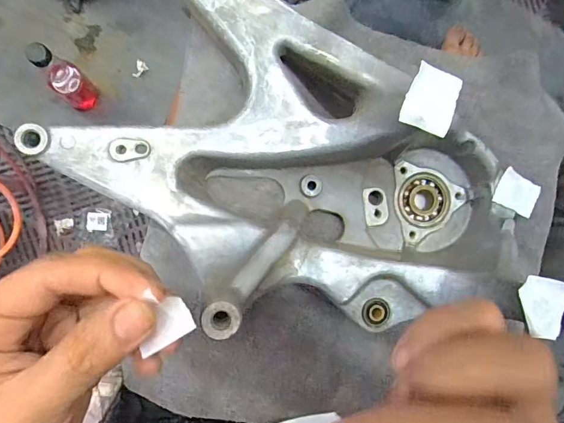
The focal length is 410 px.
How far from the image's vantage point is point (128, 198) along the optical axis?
11.38 inches

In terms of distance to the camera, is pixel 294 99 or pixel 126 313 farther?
pixel 294 99

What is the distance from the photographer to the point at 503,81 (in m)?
0.385

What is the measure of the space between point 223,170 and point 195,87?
0.069 meters

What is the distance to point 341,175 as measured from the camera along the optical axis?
1.128 feet

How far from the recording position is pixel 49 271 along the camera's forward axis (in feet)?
0.532

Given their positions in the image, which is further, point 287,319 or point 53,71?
point 53,71

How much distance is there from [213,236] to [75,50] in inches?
26.18

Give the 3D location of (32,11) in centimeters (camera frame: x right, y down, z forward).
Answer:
(-45.3, -36.4, 75.8)

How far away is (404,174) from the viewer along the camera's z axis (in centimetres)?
35.6

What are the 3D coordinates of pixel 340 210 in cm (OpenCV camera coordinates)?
(4.9, -0.1, 34.4)

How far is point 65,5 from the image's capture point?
0.756m

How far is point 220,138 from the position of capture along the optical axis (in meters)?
0.298

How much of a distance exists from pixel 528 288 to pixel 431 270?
0.070 meters

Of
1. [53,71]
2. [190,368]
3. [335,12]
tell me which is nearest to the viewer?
[190,368]

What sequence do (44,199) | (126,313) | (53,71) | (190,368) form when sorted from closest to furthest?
(126,313)
(190,368)
(53,71)
(44,199)

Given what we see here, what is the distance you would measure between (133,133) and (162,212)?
5.8 cm

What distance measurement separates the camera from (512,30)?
84.3 centimetres

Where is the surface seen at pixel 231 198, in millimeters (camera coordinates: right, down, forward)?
(-41, -11, 333)

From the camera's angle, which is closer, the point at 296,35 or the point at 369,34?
the point at 296,35

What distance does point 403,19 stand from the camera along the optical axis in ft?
2.701

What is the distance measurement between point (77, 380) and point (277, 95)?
8.64 inches

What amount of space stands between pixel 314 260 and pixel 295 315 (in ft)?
0.250
